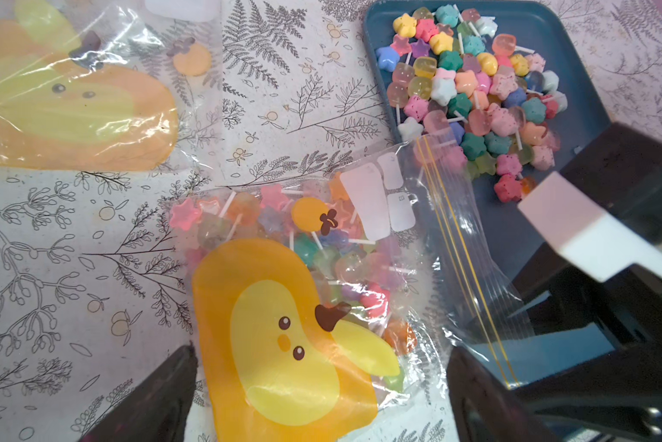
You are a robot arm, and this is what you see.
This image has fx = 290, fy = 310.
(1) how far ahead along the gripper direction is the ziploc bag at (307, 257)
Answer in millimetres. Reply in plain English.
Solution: In the gripper's forward direction, the gap from the tips to the ziploc bag at (307, 257) measures 87 millimetres.
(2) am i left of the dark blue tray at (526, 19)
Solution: Yes.
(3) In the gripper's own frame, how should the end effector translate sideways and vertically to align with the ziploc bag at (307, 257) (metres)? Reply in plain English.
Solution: The sideways and vertical offset from the gripper's axis to the ziploc bag at (307, 257) is 0.011 metres to the left and 0.032 metres down.
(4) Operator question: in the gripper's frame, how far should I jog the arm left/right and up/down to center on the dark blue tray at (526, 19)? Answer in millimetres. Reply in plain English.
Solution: To line the gripper up with the dark blue tray at (526, 19) in its own frame, it should move 242 millimetres to the right and 104 millimetres up.
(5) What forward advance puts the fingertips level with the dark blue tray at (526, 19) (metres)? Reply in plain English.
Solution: The approach-axis offset between the TCP and the dark blue tray at (526, 19) is 0.334 metres.
